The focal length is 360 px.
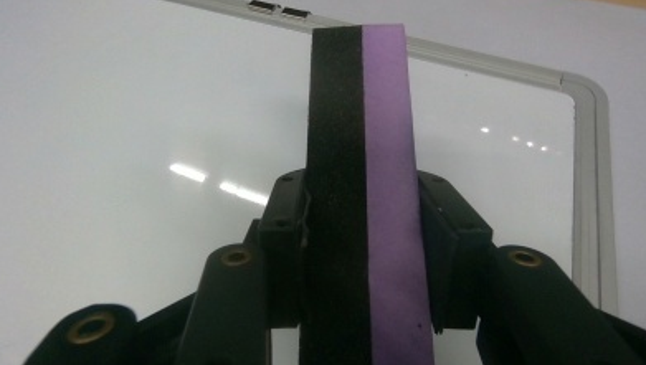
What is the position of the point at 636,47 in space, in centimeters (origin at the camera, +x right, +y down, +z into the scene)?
(21.6, -9.3, 24.5)

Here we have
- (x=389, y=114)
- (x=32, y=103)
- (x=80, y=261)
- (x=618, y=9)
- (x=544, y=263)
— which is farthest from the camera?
(x=618, y=9)

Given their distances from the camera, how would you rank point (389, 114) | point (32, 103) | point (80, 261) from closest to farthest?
point (389, 114) < point (80, 261) < point (32, 103)

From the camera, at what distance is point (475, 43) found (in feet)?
0.811

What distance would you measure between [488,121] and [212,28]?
189 millimetres

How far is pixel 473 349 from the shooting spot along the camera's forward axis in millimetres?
144

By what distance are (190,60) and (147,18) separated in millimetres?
58

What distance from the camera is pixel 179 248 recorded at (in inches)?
6.69

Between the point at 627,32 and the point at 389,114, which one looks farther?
the point at 627,32

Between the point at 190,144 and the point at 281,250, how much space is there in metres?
0.144

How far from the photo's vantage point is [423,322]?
0.267 ft

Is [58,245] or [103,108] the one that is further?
[103,108]

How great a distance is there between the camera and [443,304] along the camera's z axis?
7.8 cm

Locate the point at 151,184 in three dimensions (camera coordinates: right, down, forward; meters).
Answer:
(-0.090, 0.001, 0.187)

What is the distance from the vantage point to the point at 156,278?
0.163 metres

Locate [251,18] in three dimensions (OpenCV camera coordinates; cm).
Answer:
(-4.9, -11.4, 24.9)

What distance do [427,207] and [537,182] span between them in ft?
0.429

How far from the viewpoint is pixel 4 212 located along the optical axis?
18.0 cm

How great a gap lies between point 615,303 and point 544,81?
0.130 metres

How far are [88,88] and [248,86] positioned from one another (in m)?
0.100

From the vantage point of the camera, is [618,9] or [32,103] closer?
[32,103]

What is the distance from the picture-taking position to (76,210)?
180mm

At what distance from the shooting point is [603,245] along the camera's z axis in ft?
0.549
